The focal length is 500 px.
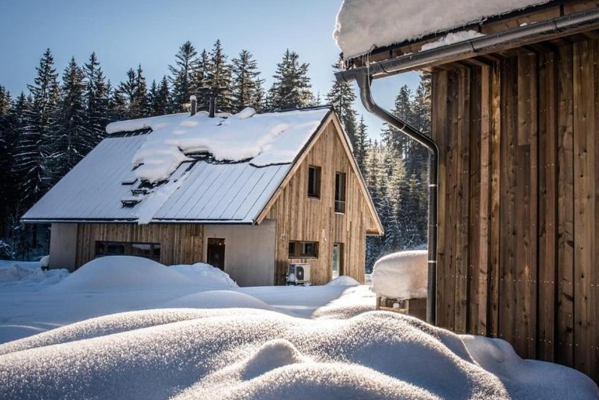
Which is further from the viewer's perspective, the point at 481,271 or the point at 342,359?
the point at 481,271

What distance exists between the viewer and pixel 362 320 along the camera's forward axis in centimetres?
302

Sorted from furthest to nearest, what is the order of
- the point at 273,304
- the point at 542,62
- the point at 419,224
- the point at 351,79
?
the point at 419,224 → the point at 273,304 → the point at 351,79 → the point at 542,62

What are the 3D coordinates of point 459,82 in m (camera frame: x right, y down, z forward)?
(1.76, -1.29, 5.51)

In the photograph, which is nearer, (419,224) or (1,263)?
(1,263)

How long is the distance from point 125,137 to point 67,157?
16.9 m

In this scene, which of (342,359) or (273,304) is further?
(273,304)

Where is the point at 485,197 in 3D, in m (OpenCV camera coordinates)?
(1.92, -0.02, 5.14)

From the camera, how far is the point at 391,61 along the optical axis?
17.4 feet

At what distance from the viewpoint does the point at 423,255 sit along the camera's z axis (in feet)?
23.1

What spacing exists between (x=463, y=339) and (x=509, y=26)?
8.92 feet

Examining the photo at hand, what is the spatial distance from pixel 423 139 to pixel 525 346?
2.44 m

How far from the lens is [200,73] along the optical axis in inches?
1756

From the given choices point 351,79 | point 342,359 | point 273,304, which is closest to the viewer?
point 342,359

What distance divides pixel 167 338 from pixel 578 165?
375 cm

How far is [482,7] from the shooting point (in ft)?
14.6

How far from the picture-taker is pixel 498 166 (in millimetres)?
5056

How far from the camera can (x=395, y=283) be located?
694cm

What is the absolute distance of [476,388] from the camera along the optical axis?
2.61m

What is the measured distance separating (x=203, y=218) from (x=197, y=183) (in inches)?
96.1

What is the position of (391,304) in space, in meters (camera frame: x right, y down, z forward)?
(1.30, 1.48, 7.07)

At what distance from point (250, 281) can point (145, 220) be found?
4430mm

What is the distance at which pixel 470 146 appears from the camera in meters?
5.35
